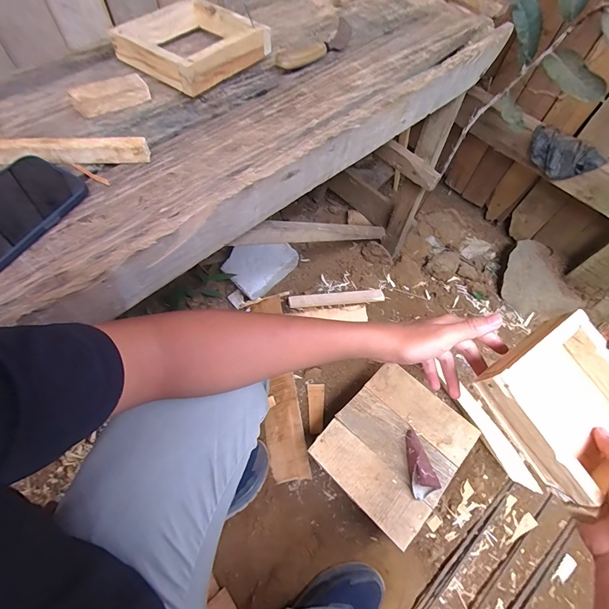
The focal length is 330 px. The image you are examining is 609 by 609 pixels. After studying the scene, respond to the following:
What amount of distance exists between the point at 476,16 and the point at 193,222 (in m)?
0.631

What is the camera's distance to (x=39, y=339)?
0.243 metres

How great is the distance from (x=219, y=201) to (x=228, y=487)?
0.353 m

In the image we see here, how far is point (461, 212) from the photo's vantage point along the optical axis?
1248mm

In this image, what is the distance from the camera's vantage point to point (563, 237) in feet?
3.401

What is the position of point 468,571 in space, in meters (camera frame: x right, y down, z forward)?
(0.339, 0.551, 0.688)

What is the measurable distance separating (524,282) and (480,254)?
183mm

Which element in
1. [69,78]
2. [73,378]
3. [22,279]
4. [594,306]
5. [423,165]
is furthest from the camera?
[594,306]

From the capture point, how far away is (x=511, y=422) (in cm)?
33.1

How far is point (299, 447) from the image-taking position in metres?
0.732

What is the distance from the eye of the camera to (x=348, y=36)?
52.6 cm

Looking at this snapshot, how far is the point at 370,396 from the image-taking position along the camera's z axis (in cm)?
70.4

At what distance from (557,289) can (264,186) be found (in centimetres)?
102.3

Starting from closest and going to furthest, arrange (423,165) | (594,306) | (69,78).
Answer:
(69,78), (423,165), (594,306)

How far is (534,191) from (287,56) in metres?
0.910

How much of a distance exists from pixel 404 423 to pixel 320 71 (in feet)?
2.080

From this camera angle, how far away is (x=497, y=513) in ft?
2.388

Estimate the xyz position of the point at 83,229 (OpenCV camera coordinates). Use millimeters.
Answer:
(-213, -72, 322)

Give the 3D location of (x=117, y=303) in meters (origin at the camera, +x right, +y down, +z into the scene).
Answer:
(-0.199, -0.001, 0.355)

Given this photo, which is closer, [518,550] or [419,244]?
[518,550]

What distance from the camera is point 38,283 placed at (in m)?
0.296

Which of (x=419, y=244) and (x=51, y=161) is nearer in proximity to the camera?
(x=51, y=161)

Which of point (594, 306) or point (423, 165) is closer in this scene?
point (423, 165)
